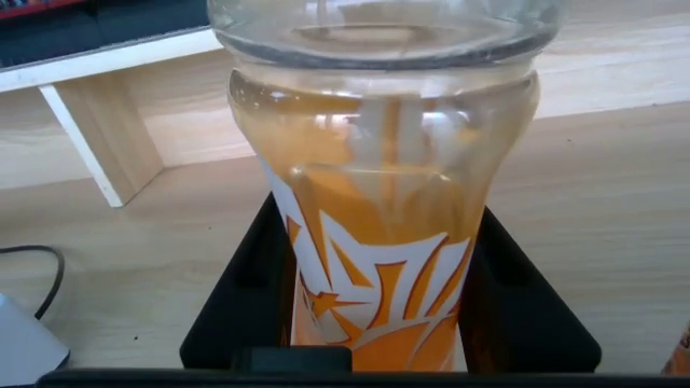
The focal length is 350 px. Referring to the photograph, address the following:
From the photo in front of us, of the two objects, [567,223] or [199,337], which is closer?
[199,337]

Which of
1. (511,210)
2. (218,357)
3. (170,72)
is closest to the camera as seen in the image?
(218,357)

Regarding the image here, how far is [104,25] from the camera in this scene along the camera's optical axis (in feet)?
1.35

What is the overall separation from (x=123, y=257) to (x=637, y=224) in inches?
17.96

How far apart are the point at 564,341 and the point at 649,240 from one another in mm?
256

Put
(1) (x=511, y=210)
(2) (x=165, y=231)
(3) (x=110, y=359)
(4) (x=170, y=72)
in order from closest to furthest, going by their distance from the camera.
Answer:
(3) (x=110, y=359) < (1) (x=511, y=210) < (2) (x=165, y=231) < (4) (x=170, y=72)

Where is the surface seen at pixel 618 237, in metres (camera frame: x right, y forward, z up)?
(0.202, 0.260, -0.031)

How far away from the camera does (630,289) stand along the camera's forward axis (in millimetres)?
222

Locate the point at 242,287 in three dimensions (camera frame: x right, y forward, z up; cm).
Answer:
(-2.3, 8.0, -2.1)

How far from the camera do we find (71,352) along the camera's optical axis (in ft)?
0.85

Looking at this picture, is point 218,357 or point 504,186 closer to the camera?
point 218,357

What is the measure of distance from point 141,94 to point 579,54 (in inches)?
21.70

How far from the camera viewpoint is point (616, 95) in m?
0.42

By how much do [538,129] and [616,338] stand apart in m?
0.28

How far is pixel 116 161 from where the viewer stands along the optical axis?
461mm

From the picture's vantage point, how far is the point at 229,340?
0.226ft

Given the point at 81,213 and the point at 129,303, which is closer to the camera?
the point at 129,303

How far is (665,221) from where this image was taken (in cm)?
26.5

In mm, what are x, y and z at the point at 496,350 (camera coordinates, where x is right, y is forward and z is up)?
(31, 73, -32)

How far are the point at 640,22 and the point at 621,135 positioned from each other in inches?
4.80

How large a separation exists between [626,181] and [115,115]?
580 mm

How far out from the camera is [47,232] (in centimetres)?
43.3

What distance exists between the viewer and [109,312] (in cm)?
29.1
